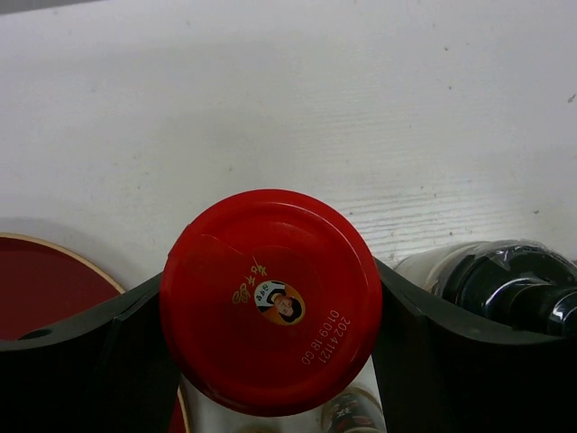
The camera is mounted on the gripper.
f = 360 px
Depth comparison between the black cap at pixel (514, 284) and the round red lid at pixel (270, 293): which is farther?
The black cap is further.
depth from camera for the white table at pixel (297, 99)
Approximately 27.0 cm.
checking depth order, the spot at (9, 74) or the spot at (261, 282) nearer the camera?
Pretty sure it's the spot at (261, 282).
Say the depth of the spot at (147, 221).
I'd say 26.2 cm.
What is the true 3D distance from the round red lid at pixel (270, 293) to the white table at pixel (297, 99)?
Around 20.3 cm.
